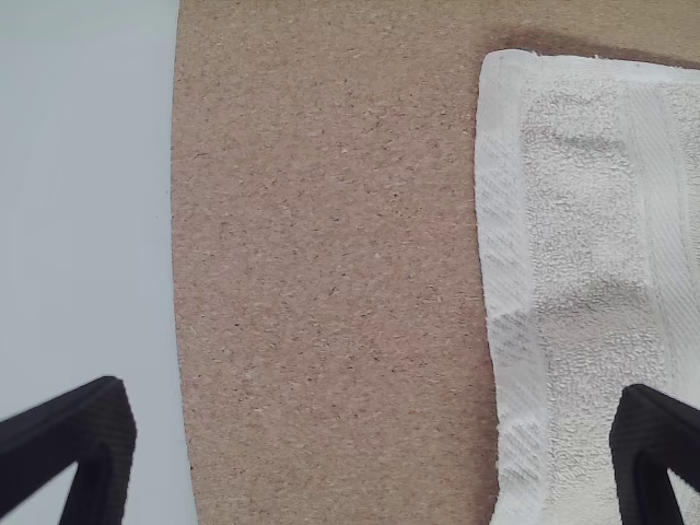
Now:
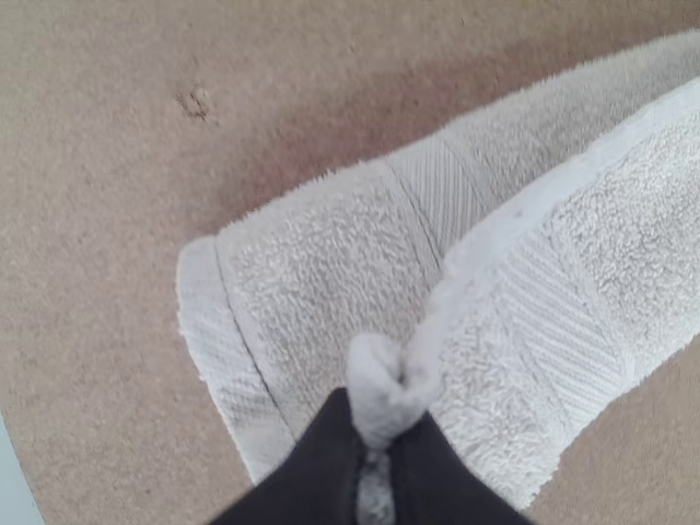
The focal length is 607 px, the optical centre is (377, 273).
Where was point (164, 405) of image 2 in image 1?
out of view
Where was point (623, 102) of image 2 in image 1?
out of view
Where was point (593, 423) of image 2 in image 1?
out of view
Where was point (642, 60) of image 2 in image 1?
out of view
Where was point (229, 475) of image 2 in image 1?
out of view
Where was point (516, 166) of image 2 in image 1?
out of view
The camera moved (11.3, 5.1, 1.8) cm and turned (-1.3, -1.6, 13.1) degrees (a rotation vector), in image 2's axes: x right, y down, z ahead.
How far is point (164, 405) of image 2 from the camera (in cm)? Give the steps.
Same point in image 1: out of view, so can't triangulate
Estimated depth: about 19.6 cm
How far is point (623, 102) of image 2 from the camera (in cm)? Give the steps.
Same point in image 1: out of view, so can't triangulate
Estimated depth: about 15.9 cm
